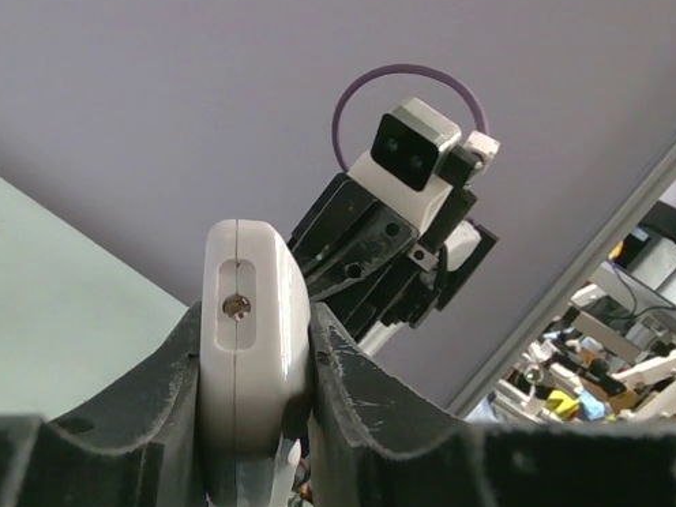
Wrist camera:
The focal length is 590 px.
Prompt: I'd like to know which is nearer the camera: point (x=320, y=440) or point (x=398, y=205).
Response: point (x=320, y=440)

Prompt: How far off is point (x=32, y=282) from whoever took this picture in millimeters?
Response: 681

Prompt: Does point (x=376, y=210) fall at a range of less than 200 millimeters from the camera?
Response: Nope.

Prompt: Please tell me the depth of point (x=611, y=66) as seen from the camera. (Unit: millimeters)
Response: 795

